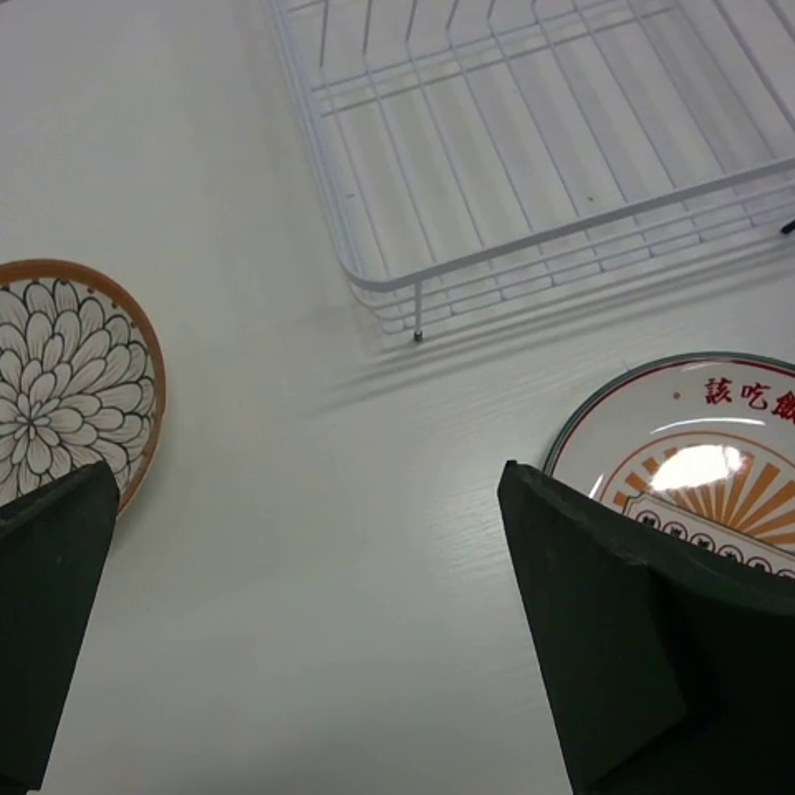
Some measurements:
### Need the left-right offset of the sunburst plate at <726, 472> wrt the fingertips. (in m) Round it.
The left/right gap between the gripper fingers and the sunburst plate at <726, 472> measures 0.22m to the right.

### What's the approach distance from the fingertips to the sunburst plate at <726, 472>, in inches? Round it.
The forward distance from the fingertips along the tool axis to the sunburst plate at <726, 472> is 4in.

